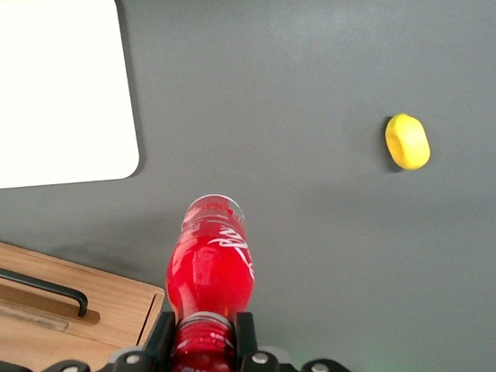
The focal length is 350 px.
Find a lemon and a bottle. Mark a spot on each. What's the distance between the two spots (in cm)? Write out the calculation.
Lemon: pixel (407, 141), depth ≈ 48.3 cm
Bottle: pixel (209, 273), depth ≈ 18.0 cm
Difference in the image plane ≈ 29.7 cm
Depth difference = 48.3 − 18.0 = 30.3 cm
Straight-line distance = √(difference in the image plane² + depth difference²) = √(29.7² + 30.3²) = 42.4 cm
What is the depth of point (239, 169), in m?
0.54
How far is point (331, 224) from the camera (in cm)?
57.2
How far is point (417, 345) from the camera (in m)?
0.66
